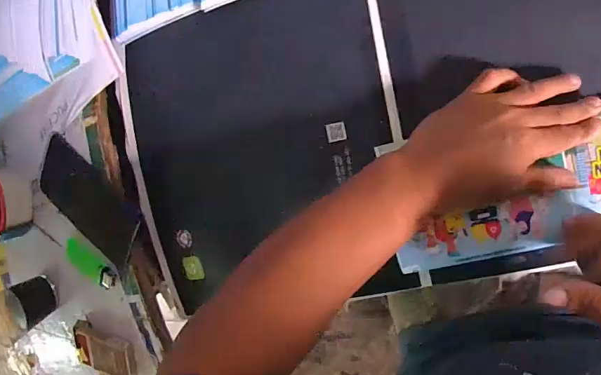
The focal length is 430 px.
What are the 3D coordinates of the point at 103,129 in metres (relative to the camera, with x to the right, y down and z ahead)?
(-0.214, -0.062, 0.425)

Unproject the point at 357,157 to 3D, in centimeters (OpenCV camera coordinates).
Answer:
(5.0, -2.6, 38.0)

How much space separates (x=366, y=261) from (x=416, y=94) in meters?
0.155

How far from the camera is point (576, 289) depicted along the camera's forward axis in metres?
0.214

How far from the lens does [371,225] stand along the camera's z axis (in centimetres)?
28.7

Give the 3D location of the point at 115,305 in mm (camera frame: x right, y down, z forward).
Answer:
(-218, 124, 448)

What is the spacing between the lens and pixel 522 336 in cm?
36.9

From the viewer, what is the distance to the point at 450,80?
0.347m

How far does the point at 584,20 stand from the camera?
0.973ft

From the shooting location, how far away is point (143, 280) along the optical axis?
1.460ft

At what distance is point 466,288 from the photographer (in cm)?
40.6

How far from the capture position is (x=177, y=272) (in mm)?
465

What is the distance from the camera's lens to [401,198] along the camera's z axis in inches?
11.53
